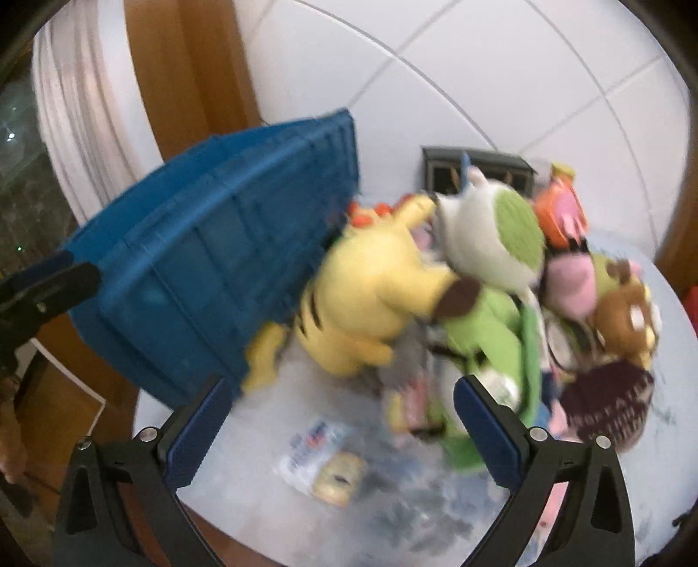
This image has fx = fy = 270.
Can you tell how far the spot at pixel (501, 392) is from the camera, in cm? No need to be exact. around 19 cm
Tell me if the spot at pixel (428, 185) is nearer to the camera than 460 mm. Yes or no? no
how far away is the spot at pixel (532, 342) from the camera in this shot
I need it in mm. around 201 mm
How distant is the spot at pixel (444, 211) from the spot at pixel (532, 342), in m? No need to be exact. around 0.23 m
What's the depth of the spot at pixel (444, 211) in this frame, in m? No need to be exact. around 0.36 m
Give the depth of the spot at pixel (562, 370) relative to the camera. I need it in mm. around 299 mm
